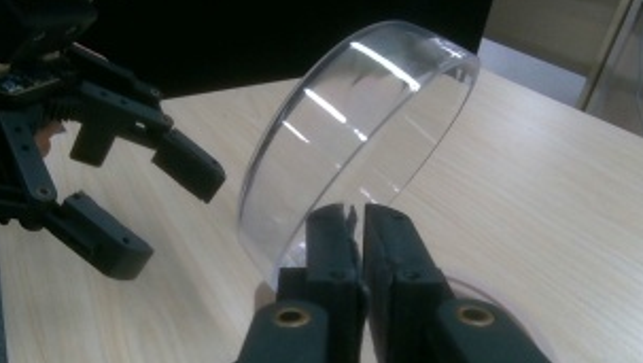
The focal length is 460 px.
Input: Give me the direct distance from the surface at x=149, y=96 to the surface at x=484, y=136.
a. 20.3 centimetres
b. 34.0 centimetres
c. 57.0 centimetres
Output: b.
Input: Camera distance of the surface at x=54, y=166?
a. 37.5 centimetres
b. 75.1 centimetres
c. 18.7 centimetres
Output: a.
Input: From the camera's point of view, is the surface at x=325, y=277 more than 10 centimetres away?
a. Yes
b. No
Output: b.
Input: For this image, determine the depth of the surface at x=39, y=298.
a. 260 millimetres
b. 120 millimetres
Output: a.
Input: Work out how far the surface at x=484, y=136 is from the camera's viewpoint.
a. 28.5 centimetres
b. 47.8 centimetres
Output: b.
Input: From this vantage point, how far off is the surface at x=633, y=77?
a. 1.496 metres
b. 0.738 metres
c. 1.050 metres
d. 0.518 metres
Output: a.
